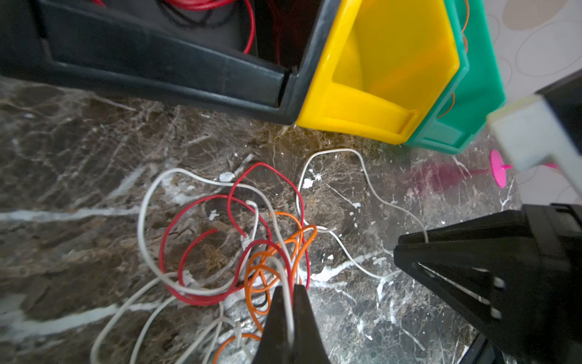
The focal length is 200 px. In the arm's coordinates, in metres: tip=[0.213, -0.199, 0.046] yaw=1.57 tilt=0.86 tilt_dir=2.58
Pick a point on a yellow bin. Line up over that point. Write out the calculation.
Yellow bin: at (389, 65)
Going straight down, the gripper lands at: (257, 281)
Offset right in the image ≈ 0.112 m
Offset up in the image ≈ 0.170 m
Image right, in the arm's axes = (cos(yaw), sin(yaw)) = (cos(1.57), sin(1.57)) = (0.001, 1.000)
Image up, in the arm's axes = (-sin(yaw), cos(yaw)) = (-1.000, 0.001)
Move = offset right · image right + offset up · image up = 0.112 · (0.001, 1.000) + 0.170 · (-1.000, 0.001) = (-0.170, 0.112) m
Target = tip + move = (0.213, -0.199) + (-0.170, 0.112) = (0.043, -0.087) m
Distance to move = √((-0.170)² + 0.112²) = 0.204 m
Lined up before the move (within 0.02 m)? 0.204 ≥ 0.02, so no
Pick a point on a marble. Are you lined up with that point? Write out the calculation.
Marble: at (88, 147)
Going straight down, the gripper lands at: (257, 281)
Offset right in the image ≈ -0.088 m
Offset up in the image ≈ 0.064 m
Image right, in the arm's axes = (cos(yaw), sin(yaw)) = (cos(1.57), sin(1.57)) = (0.001, 1.000)
Image up, in the arm's axes = (-sin(yaw), cos(yaw)) = (-1.000, 0.001)
Move = offset right · image right + offset up · image up = -0.088 · (0.001, 1.000) + 0.064 · (-1.000, 0.001) = (-0.064, -0.088) m
Target = tip + move = (0.213, -0.199) + (-0.064, -0.088) = (0.149, -0.287) m
Distance to move = √((-0.064)² + (-0.088)²) = 0.109 m
Lined up (within 0.02 m)? 0.109 ≥ 0.02, so no
